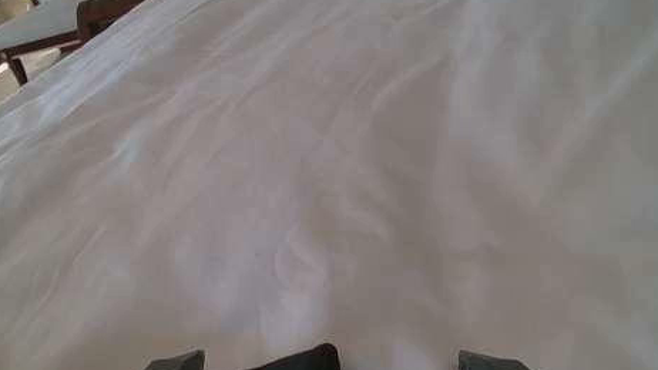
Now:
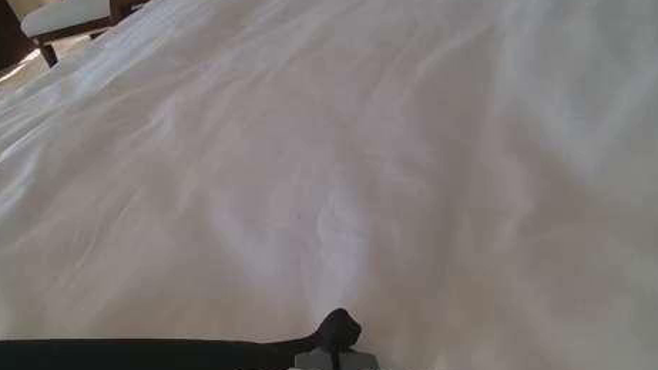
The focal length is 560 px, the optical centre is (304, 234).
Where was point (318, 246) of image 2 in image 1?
[276, 285]
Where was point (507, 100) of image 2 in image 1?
[460, 134]
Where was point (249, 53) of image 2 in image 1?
[213, 80]
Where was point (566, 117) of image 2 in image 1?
[514, 152]
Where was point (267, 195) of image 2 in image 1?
[227, 231]
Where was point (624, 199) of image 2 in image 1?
[567, 237]
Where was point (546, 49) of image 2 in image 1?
[497, 81]
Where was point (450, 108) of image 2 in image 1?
[406, 142]
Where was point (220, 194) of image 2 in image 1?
[181, 229]
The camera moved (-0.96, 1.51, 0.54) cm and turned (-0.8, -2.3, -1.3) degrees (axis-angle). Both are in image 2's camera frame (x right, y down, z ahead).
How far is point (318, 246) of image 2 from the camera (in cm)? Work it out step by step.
Match in image 1: (276, 285)
Lens distortion: small
With the camera's turn undone = (276, 285) rotated by (0.8, 2.3, 1.3) degrees = (297, 277)
Shift in y = 277 − 246 = 31 px
Pixels from centre = 277 − 234 = 43 px
Depth = (focal length × move down − pixels from centre × move ahead) ÷ shift = (560 × 1.51 − 43 × 0.54) ÷ 31 = (845.6 − 23.22) ÷ 31 = 822.38 ÷ 31 = 26.5 cm
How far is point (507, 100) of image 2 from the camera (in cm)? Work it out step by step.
Match in image 1: (460, 134)
Lens distortion: small
With the camera's turn undone = (460, 134) rotated by (0.8, 2.3, 1.3) degrees = (487, 129)
Shift in y = 129 − 100 = 29 px
Pixels from centre = 129 − 234 = -105 px
Depth = (focal length × move down − pixels from centre × move ahead) ÷ shift = (560 × 1.51 − (-105) × 0.54) ÷ 29 = (845.6 − (-56.7)) ÷ 29 = 902.3 ÷ 29 = 31.1 cm
